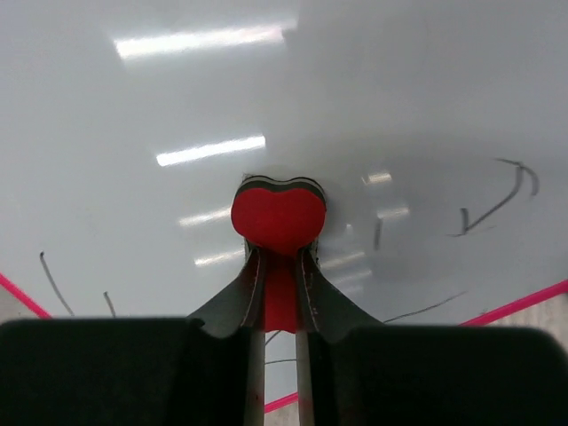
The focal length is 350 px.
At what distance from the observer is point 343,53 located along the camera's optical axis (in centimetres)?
13.0

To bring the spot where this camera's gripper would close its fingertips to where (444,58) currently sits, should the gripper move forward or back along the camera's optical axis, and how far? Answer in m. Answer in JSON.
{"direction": "back", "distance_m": 0.022}

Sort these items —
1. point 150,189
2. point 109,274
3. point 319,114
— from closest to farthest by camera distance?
point 319,114
point 150,189
point 109,274

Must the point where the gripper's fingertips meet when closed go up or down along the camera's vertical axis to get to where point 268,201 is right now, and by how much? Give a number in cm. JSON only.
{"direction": "up", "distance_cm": 2.4}

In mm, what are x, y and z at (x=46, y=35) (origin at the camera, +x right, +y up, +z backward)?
(-95, 73, -137)

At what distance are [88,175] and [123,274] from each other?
0.055m

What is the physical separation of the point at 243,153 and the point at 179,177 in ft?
0.106

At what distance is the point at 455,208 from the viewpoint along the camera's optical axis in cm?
15.2

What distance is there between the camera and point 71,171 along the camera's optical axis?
16.2cm

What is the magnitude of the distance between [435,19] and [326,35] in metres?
0.038

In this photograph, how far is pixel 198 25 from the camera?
130 mm

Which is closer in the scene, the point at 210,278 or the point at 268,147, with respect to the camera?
the point at 268,147

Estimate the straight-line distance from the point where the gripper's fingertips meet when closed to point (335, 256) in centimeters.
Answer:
3.1

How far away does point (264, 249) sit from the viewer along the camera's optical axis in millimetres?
142

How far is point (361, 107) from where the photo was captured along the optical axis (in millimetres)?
138

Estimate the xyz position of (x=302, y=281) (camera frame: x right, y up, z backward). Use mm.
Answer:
(5, -20, -110)

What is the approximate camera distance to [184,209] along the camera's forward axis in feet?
0.539

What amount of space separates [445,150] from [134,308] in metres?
0.175

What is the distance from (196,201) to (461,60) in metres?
0.123

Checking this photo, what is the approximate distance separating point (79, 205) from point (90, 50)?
73mm

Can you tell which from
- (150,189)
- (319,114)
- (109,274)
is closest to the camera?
(319,114)

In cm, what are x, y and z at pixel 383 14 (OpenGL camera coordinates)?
(3.5, 7.2, -12.1)

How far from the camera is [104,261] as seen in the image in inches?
7.12

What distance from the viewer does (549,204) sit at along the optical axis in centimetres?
14.7

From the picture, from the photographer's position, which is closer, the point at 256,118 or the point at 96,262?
the point at 256,118

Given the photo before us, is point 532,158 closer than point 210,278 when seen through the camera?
Yes

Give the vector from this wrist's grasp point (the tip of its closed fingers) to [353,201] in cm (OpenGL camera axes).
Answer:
(3.2, 2.5, -0.6)
